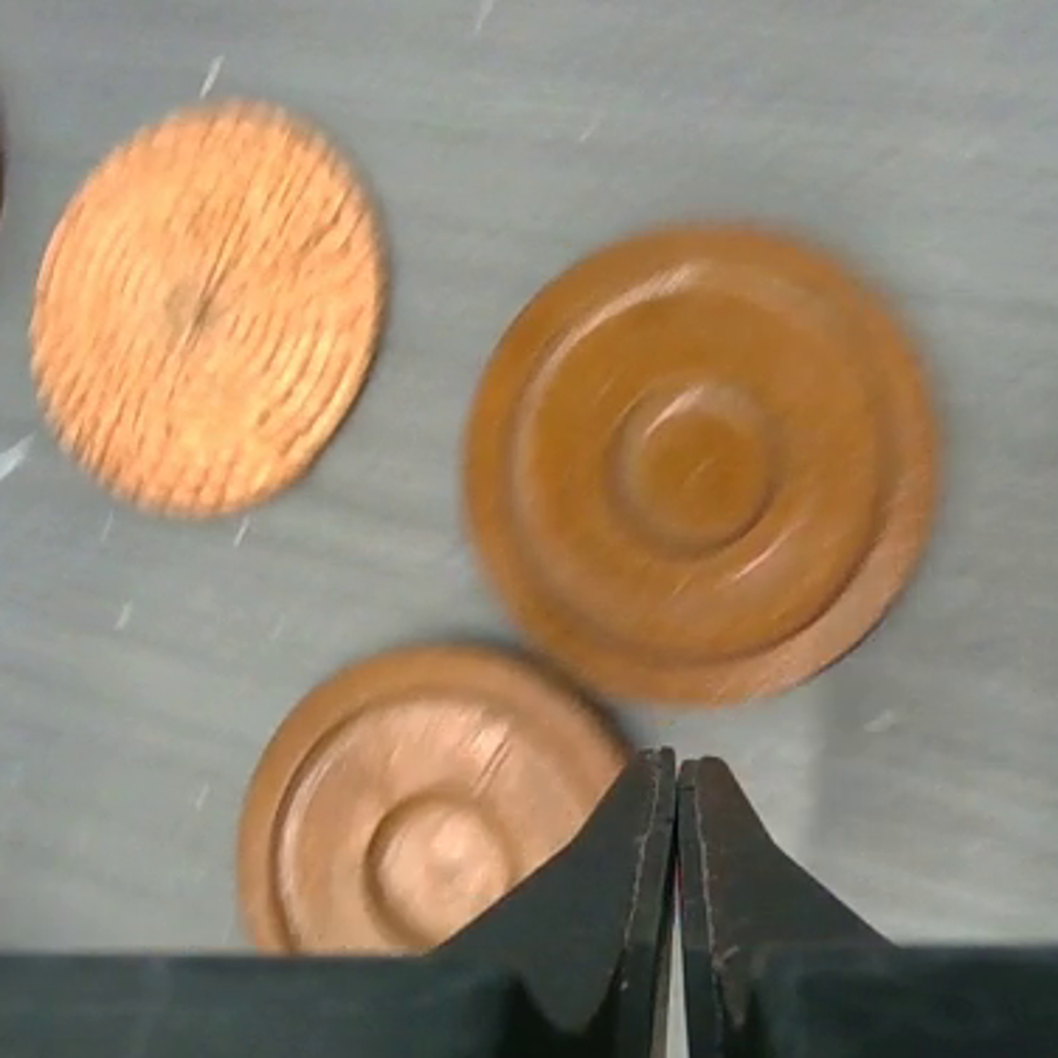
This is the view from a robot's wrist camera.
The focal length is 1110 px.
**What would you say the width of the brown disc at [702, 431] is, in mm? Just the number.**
109

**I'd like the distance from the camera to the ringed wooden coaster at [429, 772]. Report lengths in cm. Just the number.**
26.5

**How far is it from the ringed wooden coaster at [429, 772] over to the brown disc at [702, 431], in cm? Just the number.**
10.3

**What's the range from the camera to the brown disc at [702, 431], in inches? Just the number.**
9.8

